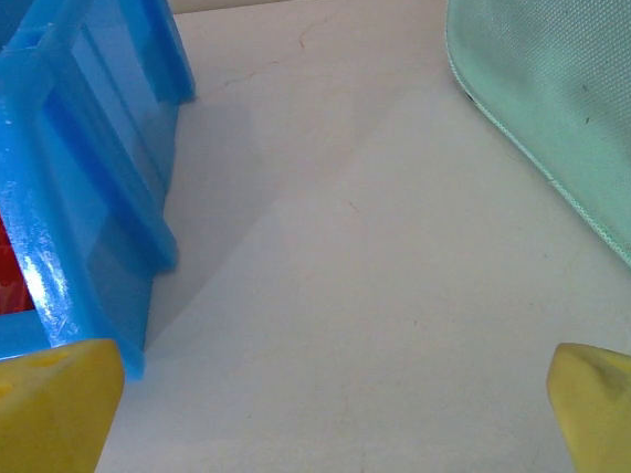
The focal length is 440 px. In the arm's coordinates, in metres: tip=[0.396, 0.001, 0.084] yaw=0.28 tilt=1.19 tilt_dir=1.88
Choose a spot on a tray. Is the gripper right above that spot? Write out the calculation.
Tray: pixel (84, 153)
Where the gripper would land: (352, 446)
Error right in the image ~ -0.079 m
Error up in the image ~ 0.065 m
Image right, in the arm's axes = (cos(yaw), sin(yaw)) = (cos(0.28), sin(0.28)) = (0.961, 0.276)
Image up, in the arm's axes = (-sin(yaw), cos(yaw)) = (-0.276, 0.961)
Move = error right * image right + error up * image up = -0.079 * (0.961, 0.276) + 0.065 * (-0.276, 0.961) = (-0.094, 0.041) m
Goal = tip + move = (0.396, 0.001) + (-0.094, 0.041) = (0.302, 0.042) m
Length of the move = sqrt((-0.094)**2 + 0.041**2) = 0.103 m
Lined up (within 0.02 m)? 0.103 >= 0.02, so no
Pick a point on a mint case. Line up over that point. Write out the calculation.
Mint case: pixel (576, 97)
Where the gripper would land: (352, 446)
Error right in the image ~ 0.099 m
Error up in the image ~ 0.116 m
Image right, in the arm's axes = (cos(yaw), sin(yaw)) = (cos(0.28), sin(0.28)) = (0.961, 0.276)
Image up, in the arm's axes = (-sin(yaw), cos(yaw)) = (-0.276, 0.961)
Move = error right * image right + error up * image up = 0.099 * (0.961, 0.276) + 0.116 * (-0.276, 0.961) = (0.063, 0.139) m
Goal = tip + move = (0.396, 0.001) + (0.063, 0.139) = (0.459, 0.140) m
Length of the move = sqrt(0.063**2 + 0.139**2) = 0.153 m
Lined up before moving (within 0.02 m)? 0.153 >= 0.02, so no
